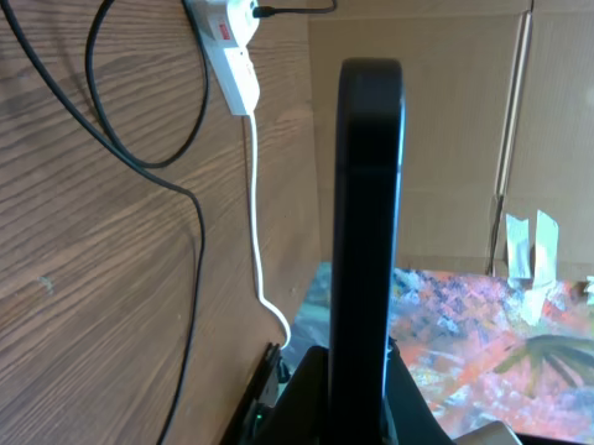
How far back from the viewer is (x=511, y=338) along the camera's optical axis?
3.468 ft

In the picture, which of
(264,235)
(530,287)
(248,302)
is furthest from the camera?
(530,287)

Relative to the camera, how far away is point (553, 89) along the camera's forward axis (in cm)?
79.4

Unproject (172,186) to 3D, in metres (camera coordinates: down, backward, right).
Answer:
(-0.036, -0.416, -0.123)

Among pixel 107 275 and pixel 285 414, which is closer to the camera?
pixel 285 414

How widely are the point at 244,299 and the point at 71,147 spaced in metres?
0.363

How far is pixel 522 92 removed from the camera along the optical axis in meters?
0.811

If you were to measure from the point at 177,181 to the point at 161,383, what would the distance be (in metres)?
0.209

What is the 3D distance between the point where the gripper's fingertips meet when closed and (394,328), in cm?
112.1

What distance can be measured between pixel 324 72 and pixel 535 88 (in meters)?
0.453

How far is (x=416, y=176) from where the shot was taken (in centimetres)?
94.3

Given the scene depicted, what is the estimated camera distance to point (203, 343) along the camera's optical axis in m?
0.500

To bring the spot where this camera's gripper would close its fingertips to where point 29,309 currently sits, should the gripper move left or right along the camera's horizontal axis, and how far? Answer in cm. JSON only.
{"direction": "left", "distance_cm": 18.2}

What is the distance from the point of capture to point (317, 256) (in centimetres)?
104.7

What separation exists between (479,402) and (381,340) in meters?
1.346

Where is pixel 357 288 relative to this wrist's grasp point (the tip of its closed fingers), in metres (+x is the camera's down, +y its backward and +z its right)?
(-0.023, 0.031, 0.001)

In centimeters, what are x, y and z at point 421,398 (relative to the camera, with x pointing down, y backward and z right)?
(2.9, -6.5, 2.1)

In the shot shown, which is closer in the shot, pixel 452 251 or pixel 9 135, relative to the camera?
pixel 9 135

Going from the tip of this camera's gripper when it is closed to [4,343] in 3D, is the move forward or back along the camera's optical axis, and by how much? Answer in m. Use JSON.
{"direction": "forward", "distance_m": 0.169}

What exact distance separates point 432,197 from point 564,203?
11.93 inches

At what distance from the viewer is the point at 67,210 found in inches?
11.92

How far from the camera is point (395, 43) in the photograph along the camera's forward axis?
2.758ft

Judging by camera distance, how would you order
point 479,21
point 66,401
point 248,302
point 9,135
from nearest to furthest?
point 9,135 < point 66,401 < point 248,302 < point 479,21

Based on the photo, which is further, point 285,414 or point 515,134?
point 515,134

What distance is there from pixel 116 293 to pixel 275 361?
406 mm

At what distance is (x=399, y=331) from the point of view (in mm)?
1145

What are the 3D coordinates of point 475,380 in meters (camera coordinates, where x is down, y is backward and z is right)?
(0.469, -1.144, 0.531)
